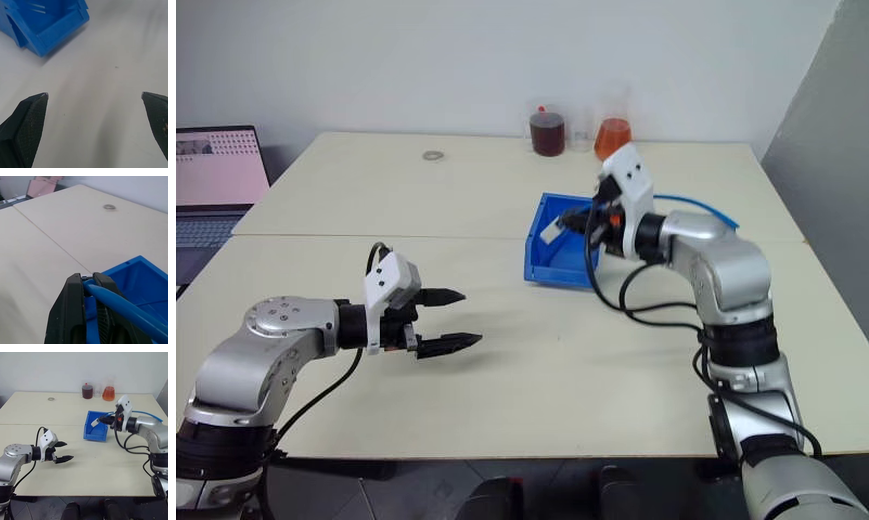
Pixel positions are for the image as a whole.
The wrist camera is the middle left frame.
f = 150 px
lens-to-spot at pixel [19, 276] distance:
34.3 centimeters.
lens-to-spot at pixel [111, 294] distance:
6.5 centimeters.
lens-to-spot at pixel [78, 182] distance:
82.1 centimeters.
